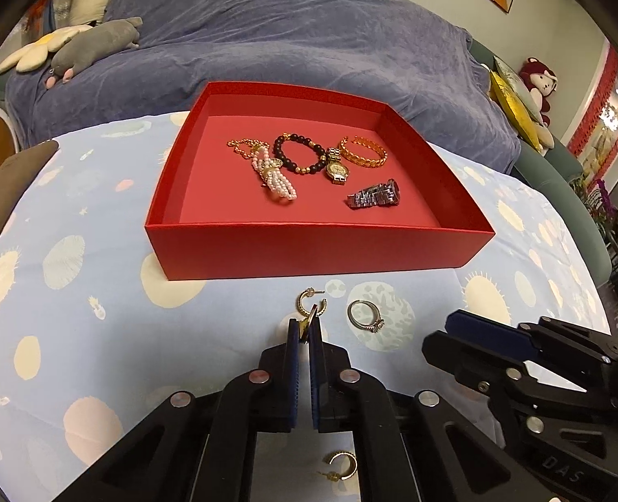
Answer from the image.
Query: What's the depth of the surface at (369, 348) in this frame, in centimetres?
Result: Roughly 14.1 centimetres.
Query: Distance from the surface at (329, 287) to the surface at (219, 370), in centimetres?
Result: They're about 8.5 centimetres apart.
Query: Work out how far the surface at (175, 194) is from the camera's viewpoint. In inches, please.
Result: Around 6.0 inches.
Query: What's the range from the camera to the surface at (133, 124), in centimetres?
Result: It's roughly 23.8 centimetres from the lens.
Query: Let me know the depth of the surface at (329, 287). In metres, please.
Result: 0.161 metres or so.
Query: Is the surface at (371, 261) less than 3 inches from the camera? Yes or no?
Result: No
